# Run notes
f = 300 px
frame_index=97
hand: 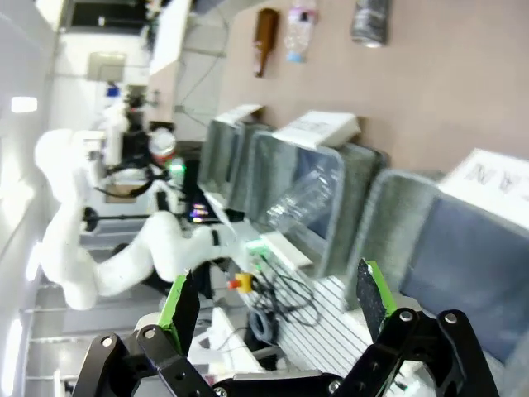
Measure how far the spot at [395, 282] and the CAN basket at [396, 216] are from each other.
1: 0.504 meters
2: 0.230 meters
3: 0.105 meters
3

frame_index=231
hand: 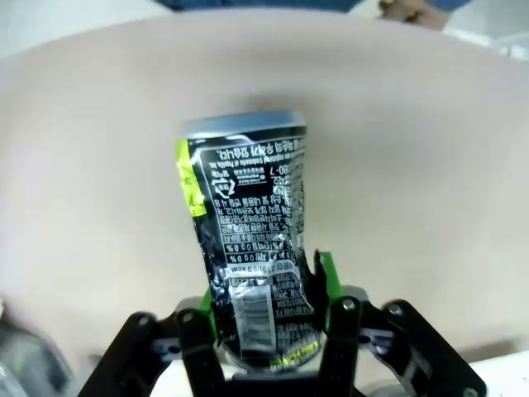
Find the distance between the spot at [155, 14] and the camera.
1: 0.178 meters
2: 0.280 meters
1

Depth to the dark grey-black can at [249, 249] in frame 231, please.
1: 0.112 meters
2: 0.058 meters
1

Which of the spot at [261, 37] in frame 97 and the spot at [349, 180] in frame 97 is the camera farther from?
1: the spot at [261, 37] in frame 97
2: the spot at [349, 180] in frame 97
1

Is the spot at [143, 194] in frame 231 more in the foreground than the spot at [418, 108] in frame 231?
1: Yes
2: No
2

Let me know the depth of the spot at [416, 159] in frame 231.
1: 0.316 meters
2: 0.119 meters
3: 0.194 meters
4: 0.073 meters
3

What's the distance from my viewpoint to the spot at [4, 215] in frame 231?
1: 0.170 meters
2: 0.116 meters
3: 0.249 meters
3

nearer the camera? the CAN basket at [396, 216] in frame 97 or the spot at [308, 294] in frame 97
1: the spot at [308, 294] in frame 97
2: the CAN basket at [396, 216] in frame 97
2

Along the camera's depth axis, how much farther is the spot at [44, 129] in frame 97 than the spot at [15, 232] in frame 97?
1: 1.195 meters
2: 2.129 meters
1

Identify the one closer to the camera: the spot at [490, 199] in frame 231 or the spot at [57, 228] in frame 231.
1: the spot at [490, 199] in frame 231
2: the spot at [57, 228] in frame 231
1

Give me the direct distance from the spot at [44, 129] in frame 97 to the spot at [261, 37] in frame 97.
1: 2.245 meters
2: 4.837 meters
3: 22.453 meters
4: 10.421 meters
2

